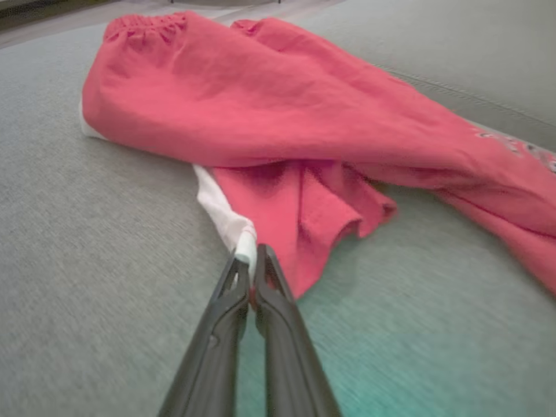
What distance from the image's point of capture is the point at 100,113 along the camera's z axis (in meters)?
0.16

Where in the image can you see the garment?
[242,242]

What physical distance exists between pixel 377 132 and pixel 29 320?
0.18 meters

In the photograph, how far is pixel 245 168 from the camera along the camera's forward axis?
0.15m

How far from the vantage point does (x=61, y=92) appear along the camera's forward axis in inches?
9.63

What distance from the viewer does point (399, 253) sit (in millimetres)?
143

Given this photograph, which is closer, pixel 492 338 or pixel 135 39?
pixel 492 338

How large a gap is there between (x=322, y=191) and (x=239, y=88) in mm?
80

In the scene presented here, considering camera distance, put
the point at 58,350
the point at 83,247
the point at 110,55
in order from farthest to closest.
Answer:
the point at 110,55
the point at 83,247
the point at 58,350

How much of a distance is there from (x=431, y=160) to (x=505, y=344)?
0.270 feet

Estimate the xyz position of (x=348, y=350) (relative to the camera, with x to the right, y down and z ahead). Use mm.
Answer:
(27, 55, 109)

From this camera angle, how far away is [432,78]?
42.6cm

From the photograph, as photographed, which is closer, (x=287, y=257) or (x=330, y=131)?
(x=287, y=257)

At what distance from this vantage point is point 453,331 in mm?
118

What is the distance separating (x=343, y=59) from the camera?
20.5 cm

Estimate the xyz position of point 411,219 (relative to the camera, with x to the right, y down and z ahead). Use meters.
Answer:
(0.071, 0.006, 0.161)

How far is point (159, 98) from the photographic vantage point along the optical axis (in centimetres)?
16.3

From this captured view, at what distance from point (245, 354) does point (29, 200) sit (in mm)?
156
